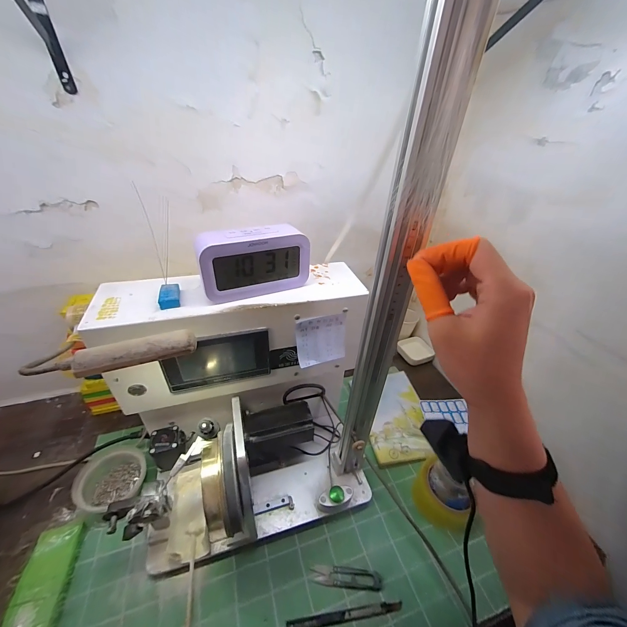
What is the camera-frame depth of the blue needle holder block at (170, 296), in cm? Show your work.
Edges: (169, 283), (169, 309)
True size across the view ≈ 3.2 cm
Apparent size = 309 − 283 = 26 px
Focal length ≈ 290 px
Distance = focal length × true size / apparent size = 290 × 3.2 / 26 = 35.7 cm
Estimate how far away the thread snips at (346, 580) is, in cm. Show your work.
Edges: (312, 574), (383, 581)
True size across the view ≈ 10.3 cm
Apparent size = √((383 − 312)² + (581 − 574)²) = 71 px
Distance = focal length × true size / apparent size = 290 × 10.3 / 71 = 42.1 cm
